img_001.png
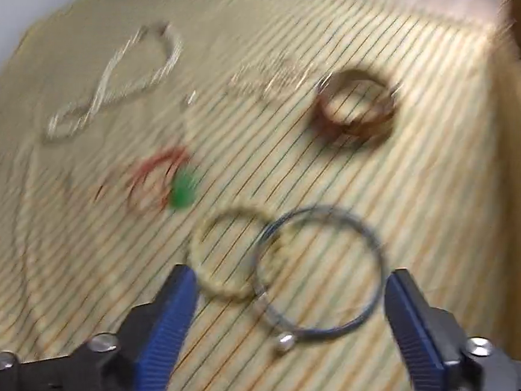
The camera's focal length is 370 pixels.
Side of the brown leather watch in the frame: right.
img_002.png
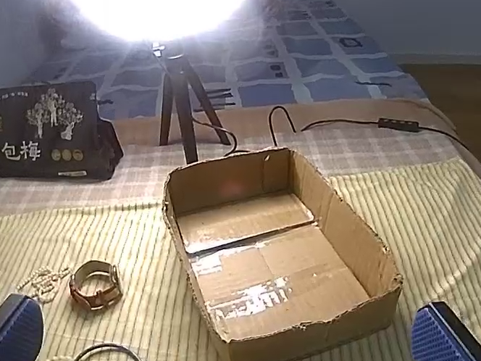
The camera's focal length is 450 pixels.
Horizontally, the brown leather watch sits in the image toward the left.
